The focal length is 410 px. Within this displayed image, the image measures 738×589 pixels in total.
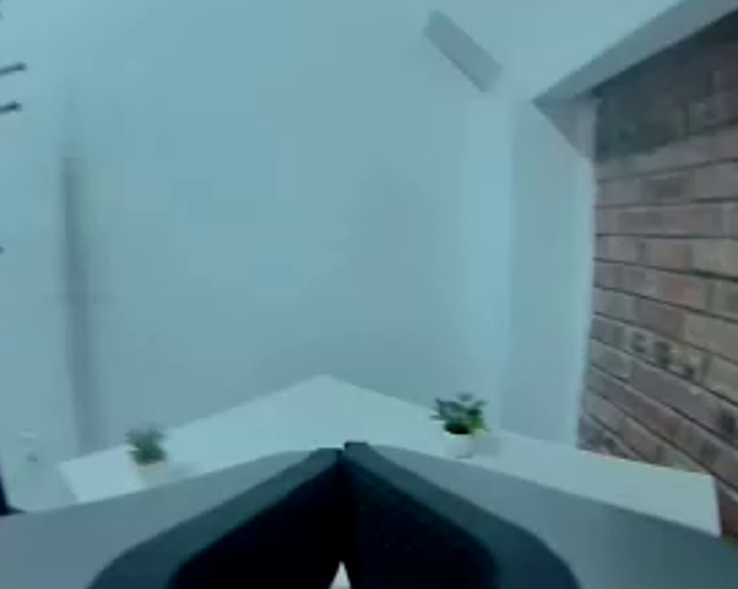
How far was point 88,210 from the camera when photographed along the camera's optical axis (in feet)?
3.18

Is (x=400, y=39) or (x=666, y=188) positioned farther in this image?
(x=400, y=39)

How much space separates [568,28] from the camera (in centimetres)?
65.8

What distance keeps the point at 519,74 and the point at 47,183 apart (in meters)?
1.30

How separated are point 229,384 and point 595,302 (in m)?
0.94

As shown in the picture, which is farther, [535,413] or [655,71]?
[535,413]

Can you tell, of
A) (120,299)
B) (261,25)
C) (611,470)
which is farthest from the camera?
(120,299)

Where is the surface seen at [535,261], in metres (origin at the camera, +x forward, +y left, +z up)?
(0.916, -0.385, 0.069)

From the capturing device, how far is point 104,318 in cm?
102.2

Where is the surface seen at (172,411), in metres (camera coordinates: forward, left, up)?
(1.073, 0.544, -0.339)

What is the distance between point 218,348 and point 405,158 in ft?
2.31

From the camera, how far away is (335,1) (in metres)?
0.93

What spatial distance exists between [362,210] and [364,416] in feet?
1.67

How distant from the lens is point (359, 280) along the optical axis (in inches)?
41.35

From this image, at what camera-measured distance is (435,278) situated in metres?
1.06

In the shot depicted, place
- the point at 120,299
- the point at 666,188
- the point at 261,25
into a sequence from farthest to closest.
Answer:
the point at 120,299 > the point at 261,25 > the point at 666,188

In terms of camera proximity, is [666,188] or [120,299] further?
[120,299]

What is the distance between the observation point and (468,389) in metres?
1.12

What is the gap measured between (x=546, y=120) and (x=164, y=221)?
39.09 inches

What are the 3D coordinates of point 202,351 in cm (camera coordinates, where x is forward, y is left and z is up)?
(105.3, 44.4, -16.0)

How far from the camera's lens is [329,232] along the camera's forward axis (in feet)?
3.38

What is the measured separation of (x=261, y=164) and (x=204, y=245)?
261 millimetres

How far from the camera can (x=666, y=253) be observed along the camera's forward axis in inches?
26.12
